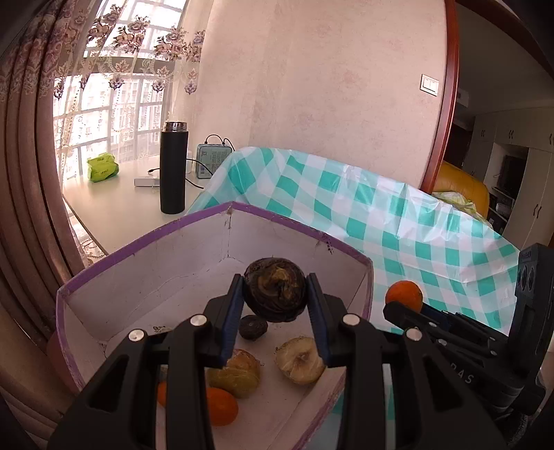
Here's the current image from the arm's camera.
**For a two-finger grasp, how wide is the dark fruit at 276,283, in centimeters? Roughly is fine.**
about 3 centimeters

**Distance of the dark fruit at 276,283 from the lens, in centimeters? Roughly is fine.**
about 11 centimeters

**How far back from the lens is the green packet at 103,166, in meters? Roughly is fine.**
about 0.59 meters

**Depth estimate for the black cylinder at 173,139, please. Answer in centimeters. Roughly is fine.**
about 40 centimeters

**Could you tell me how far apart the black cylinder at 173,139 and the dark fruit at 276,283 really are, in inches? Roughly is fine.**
about 17 inches

